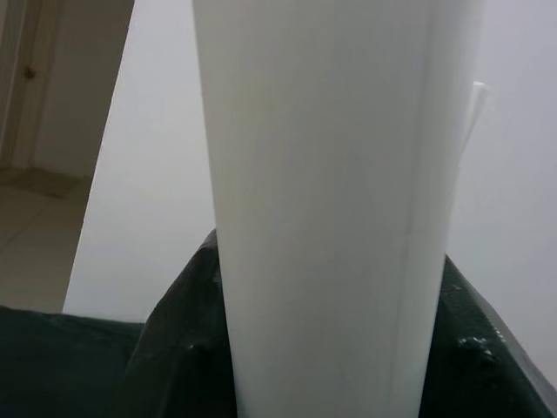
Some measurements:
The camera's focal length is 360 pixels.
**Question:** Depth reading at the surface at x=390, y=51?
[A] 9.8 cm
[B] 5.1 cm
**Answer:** [B] 5.1 cm

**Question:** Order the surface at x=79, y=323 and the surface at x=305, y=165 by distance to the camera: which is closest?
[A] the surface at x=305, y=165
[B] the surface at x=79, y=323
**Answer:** [A] the surface at x=305, y=165

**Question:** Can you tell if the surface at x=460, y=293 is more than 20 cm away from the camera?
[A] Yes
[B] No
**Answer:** [B] No

